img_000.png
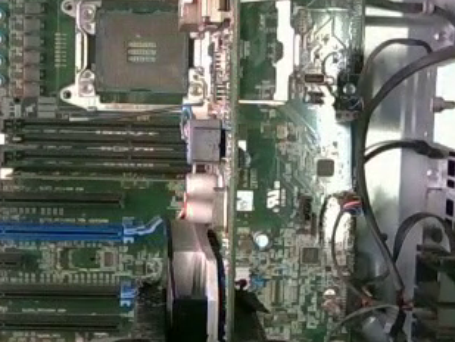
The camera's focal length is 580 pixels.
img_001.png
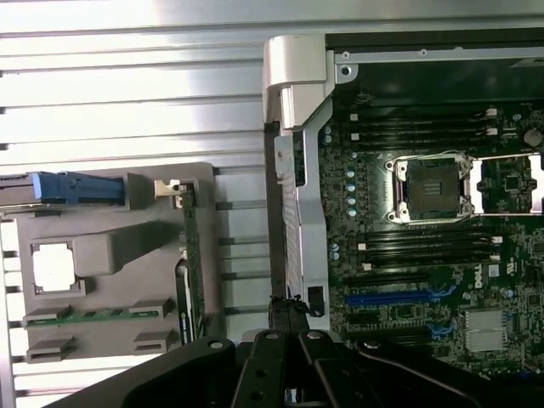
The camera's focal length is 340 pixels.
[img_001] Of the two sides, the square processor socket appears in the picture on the right.
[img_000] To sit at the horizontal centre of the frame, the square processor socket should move right.
